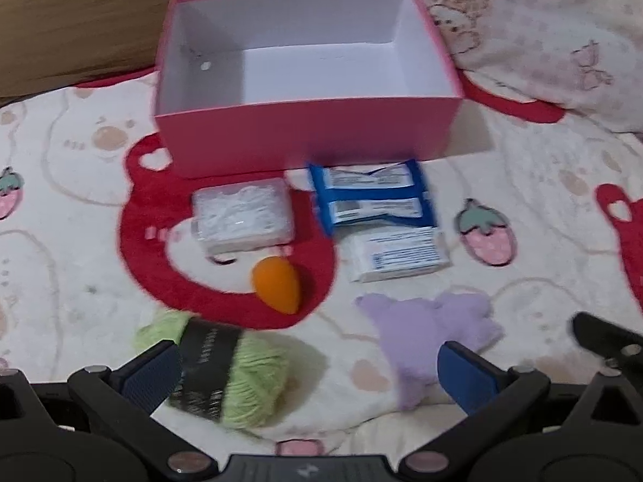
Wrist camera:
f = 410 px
If the orange sponge is towed to the left on screen, is it being pulled toward the purple plush? no
In a pixel editor, which arrow, right or left, would you hold to drag a marker placed on the white packet at <399, 256> over to the green yarn ball? left
A speaker who always confuses left and right asks for 'the right one' of the purple plush and the orange sponge in this picture. Which do they actually want, the orange sponge or the purple plush? the orange sponge
